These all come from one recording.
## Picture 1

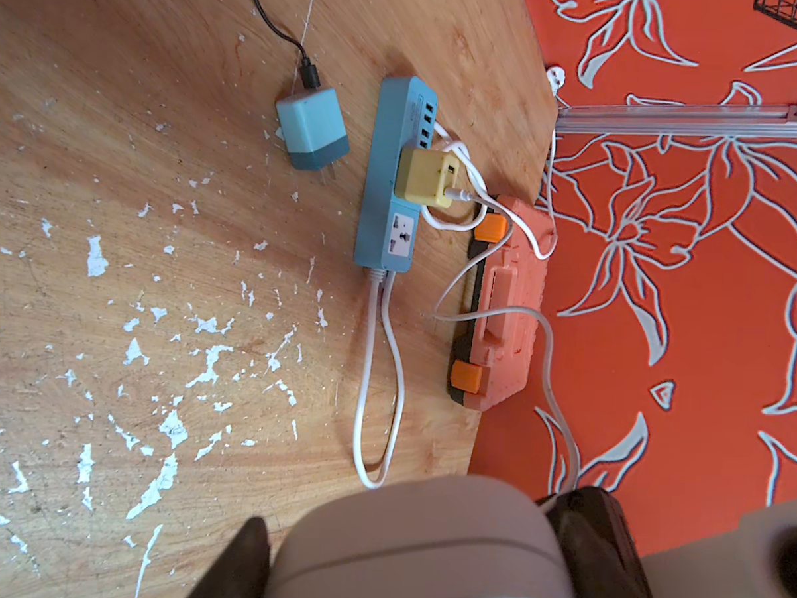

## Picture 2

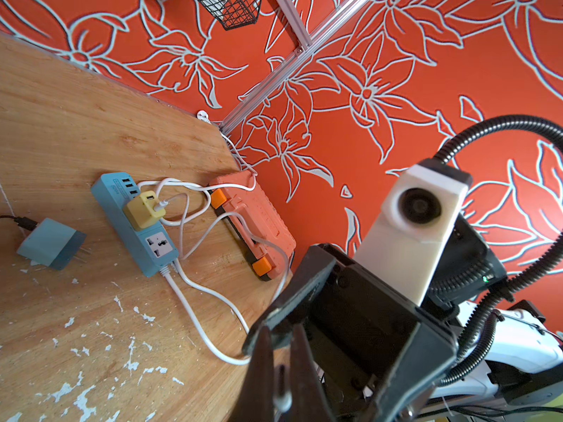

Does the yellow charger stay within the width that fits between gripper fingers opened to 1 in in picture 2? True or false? False.
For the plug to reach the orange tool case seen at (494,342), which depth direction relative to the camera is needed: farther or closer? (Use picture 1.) Farther.
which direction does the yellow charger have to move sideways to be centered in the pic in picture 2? Right.
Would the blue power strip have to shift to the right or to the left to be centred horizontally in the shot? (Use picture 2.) Right.
